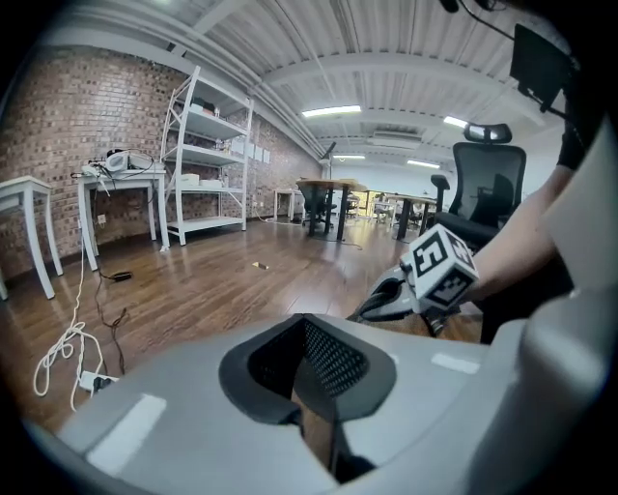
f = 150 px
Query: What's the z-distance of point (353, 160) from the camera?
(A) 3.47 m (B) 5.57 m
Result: B
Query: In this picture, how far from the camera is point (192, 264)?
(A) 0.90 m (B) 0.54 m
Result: A
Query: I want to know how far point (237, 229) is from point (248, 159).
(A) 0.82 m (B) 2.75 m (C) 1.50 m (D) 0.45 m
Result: C
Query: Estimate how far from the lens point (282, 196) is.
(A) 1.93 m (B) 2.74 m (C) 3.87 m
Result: C
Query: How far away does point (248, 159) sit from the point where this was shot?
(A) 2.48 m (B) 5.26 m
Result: A
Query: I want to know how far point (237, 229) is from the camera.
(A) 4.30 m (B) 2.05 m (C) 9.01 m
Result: B
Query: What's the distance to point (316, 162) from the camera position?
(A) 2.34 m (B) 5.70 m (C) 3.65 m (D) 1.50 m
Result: B
